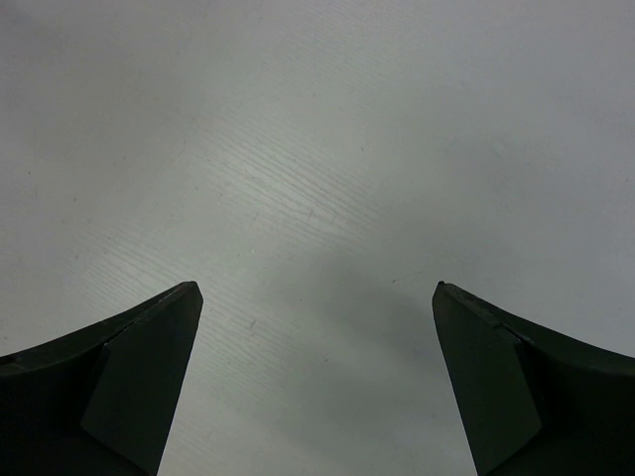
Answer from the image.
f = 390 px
Of the spot at pixel (71, 359) and the spot at pixel (392, 364), the one sitting further away is the spot at pixel (392, 364).
The z-distance from the camera to the spot at pixel (620, 132) is 26 cm.
Out of the spot at pixel (502, 105) and the spot at pixel (78, 344), closest to the camera is the spot at pixel (78, 344).
The z-distance from the camera to the spot at pixel (575, 311) is 26 cm.
